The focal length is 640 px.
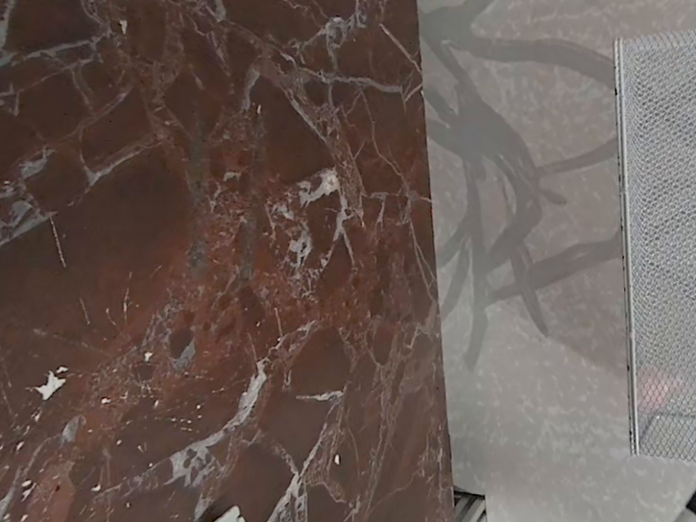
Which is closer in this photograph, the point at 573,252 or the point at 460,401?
the point at 573,252

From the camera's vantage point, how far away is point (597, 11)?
0.60 m

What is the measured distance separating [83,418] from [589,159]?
1.643 ft

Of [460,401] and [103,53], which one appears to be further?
[460,401]

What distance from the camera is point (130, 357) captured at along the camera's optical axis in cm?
35.6

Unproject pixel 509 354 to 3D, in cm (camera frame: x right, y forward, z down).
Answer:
(18.6, 71.8, 9.9)

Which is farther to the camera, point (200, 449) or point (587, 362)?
point (587, 362)

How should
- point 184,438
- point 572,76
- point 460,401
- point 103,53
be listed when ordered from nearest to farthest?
1. point 103,53
2. point 184,438
3. point 572,76
4. point 460,401

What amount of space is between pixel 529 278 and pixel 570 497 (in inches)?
9.46

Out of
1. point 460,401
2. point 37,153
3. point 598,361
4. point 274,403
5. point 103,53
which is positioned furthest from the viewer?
point 460,401

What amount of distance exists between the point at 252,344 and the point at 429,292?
0.26 m

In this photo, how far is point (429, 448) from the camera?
646mm

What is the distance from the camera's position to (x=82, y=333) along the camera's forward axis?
335mm

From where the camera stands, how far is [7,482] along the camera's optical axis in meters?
0.31

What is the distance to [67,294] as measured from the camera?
32.7 cm

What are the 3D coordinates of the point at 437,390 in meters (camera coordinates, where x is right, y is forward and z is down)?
(0.096, 0.662, 0.123)

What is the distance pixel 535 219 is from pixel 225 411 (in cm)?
39.7

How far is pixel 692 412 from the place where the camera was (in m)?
0.56

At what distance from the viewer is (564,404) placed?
69.4 centimetres

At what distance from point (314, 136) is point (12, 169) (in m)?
0.22

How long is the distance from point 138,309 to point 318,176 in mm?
175

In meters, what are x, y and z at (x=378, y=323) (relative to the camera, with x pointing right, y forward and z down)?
(0.031, 0.564, 0.050)

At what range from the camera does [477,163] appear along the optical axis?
27.37 inches
